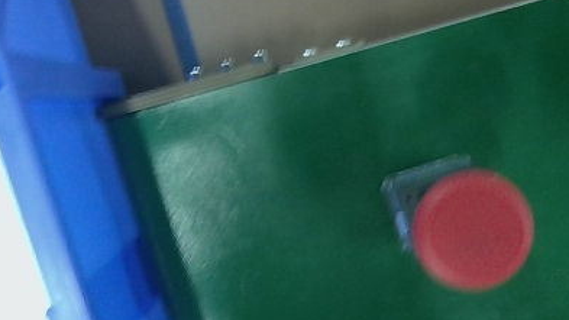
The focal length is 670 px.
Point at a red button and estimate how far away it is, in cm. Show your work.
Location: (472, 222)
Endpoints: (413, 230), (533, 230)
Span in the image = 533 - 413 = 120 px
Real span ≈ 4.2 cm
Depth = focal length * real span / span in the image = 670 * 4.2 / 120 = 23.4 cm
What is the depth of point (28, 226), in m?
0.22
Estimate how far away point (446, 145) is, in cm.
28.3
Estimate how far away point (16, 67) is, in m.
0.22
